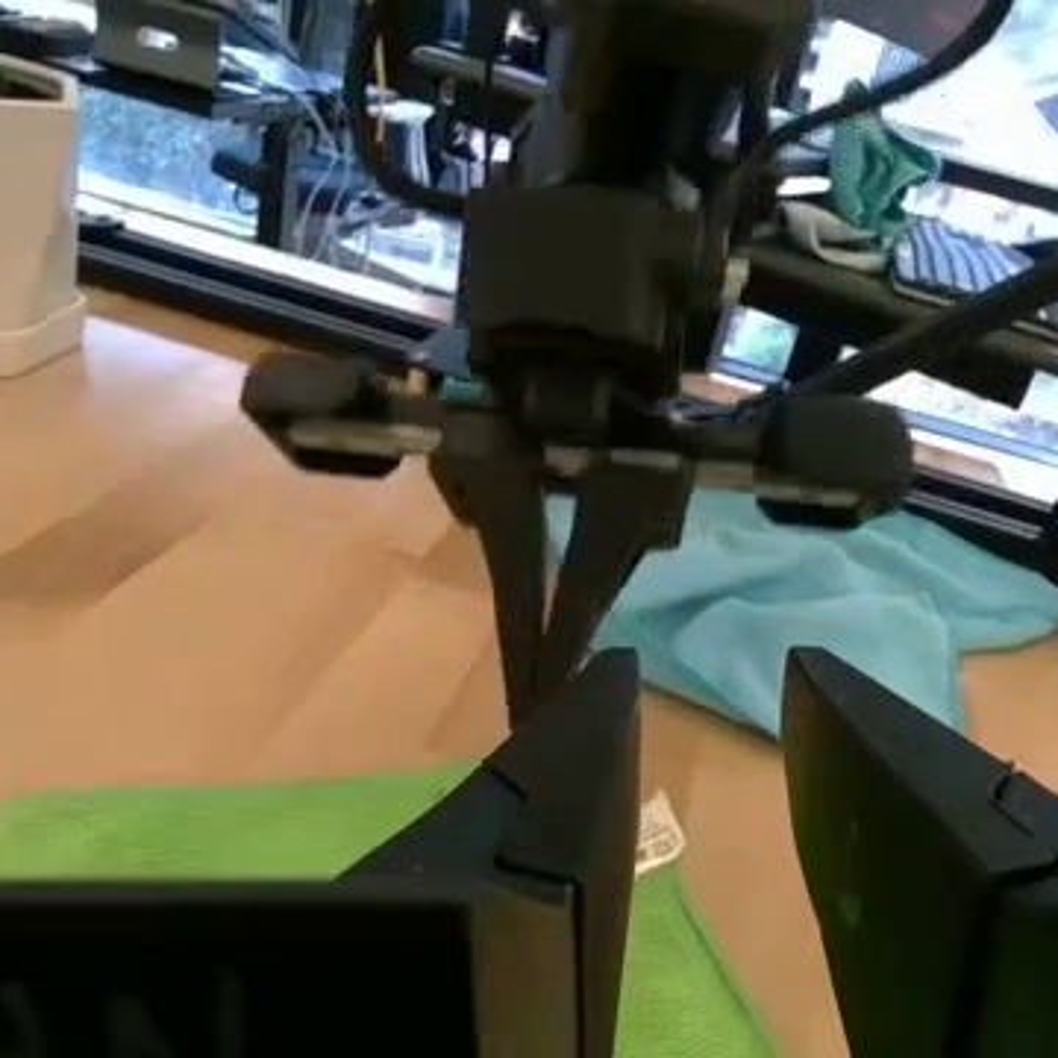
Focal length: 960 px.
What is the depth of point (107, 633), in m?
0.352
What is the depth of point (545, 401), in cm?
26.0
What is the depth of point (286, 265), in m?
0.736
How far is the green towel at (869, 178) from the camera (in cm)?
98.9
